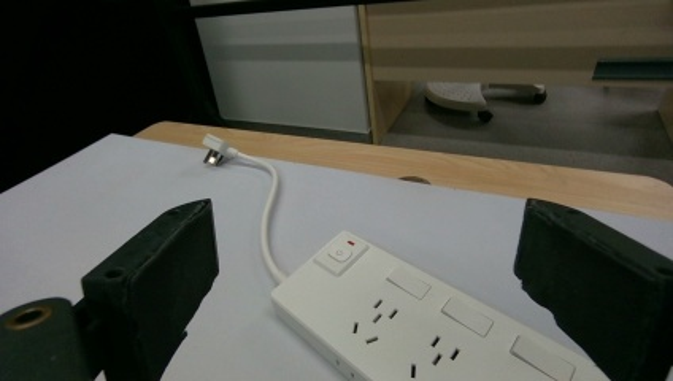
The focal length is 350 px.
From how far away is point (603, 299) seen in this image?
0.069 metres

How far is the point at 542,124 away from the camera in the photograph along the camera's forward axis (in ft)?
5.348

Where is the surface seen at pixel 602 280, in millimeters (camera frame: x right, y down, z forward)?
(54, 18, 69)

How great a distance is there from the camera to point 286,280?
0.263m

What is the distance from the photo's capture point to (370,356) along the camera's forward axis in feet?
0.676

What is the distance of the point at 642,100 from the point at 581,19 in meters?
0.966

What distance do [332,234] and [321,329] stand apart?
11.6 centimetres

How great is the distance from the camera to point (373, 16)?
132.5 centimetres

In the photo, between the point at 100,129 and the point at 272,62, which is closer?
the point at 100,129

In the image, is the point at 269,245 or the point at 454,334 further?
the point at 269,245

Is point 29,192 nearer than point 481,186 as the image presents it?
No

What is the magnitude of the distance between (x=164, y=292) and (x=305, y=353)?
0.192 meters

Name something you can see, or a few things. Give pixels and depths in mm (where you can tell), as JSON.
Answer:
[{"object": "strip", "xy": [421, 316], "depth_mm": 221}, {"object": "tabletop", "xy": [94, 199], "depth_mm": 449}, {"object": "white cable", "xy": [267, 210]}, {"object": "flat angled plug", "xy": [215, 151], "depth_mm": 458}]

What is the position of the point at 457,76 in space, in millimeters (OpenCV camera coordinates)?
(476, -444, 1330)

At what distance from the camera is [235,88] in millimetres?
1802

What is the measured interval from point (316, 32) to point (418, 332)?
144.0 centimetres

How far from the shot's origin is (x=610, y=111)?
64.44 inches

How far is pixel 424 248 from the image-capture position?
299mm
